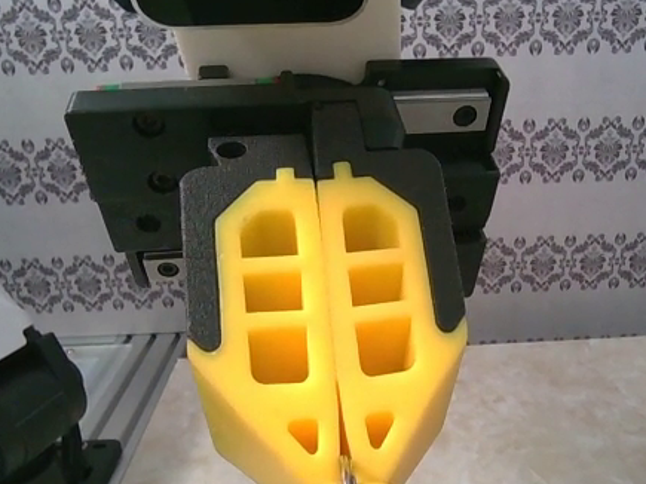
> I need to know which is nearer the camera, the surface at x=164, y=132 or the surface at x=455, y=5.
The surface at x=164, y=132 is nearer the lens.
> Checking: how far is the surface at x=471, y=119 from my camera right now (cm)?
Estimated at 14.9 centimeters.
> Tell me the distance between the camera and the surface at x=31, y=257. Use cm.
Somewhere near 68.5 centimeters.
